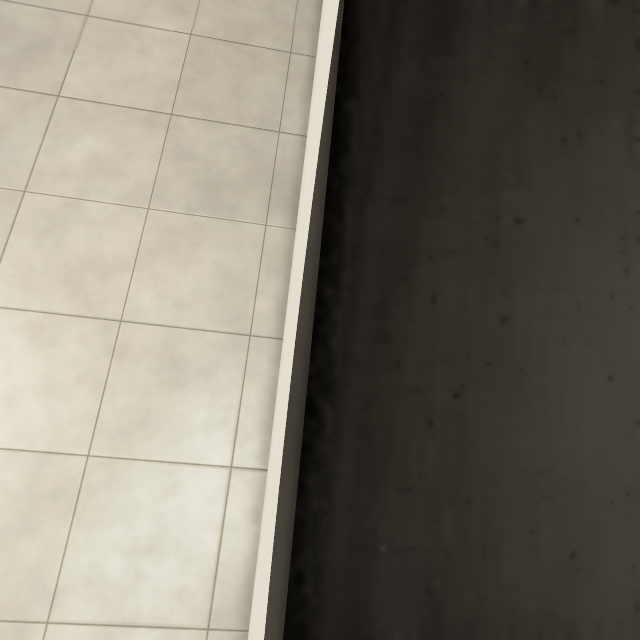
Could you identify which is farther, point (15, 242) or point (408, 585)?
point (15, 242)

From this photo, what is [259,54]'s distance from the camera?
44.98 inches

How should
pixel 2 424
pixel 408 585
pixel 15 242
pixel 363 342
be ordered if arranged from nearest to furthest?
pixel 408 585 < pixel 363 342 < pixel 2 424 < pixel 15 242

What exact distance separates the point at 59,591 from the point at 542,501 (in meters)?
0.98

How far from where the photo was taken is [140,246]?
93.6 centimetres

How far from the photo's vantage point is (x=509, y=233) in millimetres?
125

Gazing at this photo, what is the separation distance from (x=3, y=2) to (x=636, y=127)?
1646mm

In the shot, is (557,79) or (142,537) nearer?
(557,79)

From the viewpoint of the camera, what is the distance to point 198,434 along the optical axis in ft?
2.75

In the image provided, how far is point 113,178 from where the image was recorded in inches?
38.43

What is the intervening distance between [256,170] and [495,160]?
98.9 centimetres

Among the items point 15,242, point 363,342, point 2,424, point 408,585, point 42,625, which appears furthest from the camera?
point 15,242

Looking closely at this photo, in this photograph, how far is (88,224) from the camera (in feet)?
3.07

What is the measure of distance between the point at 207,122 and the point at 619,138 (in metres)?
1.16

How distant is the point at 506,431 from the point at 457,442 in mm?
32

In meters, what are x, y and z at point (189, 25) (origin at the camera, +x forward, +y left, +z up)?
(1.140, 0.395, 0.892)

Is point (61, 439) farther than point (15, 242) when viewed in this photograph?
No

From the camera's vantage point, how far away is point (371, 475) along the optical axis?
0.26m

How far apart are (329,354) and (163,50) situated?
1.11m

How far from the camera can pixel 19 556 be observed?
0.74 m

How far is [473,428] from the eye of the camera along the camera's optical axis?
13.4 centimetres

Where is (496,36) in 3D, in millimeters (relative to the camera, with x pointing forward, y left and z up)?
(151, -71, 114)

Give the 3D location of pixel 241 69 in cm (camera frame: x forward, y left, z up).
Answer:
(111.9, 23.3, 74.5)
